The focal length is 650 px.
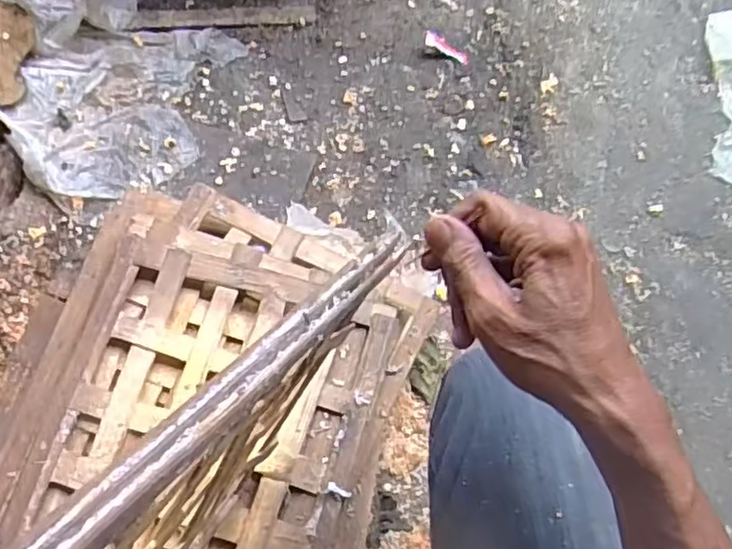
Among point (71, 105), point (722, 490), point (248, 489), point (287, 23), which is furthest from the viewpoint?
point (287, 23)

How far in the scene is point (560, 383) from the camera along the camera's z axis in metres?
0.321

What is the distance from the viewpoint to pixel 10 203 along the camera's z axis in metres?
0.814

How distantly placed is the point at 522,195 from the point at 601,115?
189 mm

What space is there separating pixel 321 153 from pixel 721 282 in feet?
1.806

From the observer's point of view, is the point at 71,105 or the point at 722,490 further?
the point at 71,105

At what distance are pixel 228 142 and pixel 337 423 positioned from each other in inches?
16.81

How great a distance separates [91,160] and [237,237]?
0.794 ft

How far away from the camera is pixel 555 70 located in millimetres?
1027

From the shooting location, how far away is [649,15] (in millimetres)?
1084

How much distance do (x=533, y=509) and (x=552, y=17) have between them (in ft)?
2.781

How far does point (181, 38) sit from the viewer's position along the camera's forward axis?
0.955m

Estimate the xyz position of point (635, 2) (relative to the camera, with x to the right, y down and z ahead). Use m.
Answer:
(0.415, -0.417, 1.099)

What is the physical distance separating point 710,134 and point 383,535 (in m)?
0.732

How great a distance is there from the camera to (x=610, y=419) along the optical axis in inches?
12.36

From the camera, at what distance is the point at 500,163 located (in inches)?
37.04

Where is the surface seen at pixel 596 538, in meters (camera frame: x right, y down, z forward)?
(0.156, 0.182, 0.438)

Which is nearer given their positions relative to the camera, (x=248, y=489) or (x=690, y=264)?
(x=248, y=489)

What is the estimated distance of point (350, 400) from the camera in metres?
0.689

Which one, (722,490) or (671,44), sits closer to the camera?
(722,490)

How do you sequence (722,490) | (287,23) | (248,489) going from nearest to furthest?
(248,489), (722,490), (287,23)

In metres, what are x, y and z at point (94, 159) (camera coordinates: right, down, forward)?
(-0.357, -0.146, 0.854)

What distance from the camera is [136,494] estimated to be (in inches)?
7.22
